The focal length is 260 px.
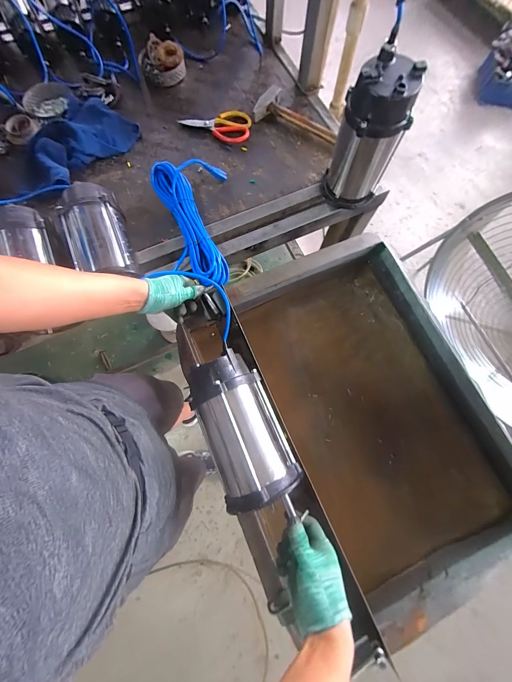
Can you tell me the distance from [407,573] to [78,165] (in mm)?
1256

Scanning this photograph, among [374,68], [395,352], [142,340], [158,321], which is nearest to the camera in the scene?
[374,68]

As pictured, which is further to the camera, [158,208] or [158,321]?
[158,321]

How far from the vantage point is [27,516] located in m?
0.22

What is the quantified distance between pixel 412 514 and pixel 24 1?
167.5 centimetres

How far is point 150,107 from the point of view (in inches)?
30.64

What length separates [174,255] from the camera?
659 mm

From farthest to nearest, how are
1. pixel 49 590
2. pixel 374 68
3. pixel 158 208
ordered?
pixel 158 208 → pixel 374 68 → pixel 49 590

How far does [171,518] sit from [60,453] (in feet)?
0.91

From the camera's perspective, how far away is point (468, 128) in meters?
1.68

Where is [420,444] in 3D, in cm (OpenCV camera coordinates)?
(44.5, 28.0, 71.0)

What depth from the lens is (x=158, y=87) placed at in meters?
0.80

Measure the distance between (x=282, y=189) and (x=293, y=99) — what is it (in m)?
0.33

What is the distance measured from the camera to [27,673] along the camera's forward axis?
0.526 feet

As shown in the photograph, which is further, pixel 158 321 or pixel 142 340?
pixel 142 340

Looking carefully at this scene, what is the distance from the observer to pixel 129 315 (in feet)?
4.62

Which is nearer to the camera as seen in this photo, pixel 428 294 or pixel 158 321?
pixel 428 294

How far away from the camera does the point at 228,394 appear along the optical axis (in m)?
0.45

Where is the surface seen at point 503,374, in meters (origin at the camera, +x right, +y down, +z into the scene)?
(0.824, 0.111, 0.876)

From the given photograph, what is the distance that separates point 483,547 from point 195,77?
142.3 cm

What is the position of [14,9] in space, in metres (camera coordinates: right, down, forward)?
(-0.671, -0.921, 0.731)

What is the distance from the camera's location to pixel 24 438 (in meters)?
0.25

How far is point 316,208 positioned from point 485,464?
2.515ft
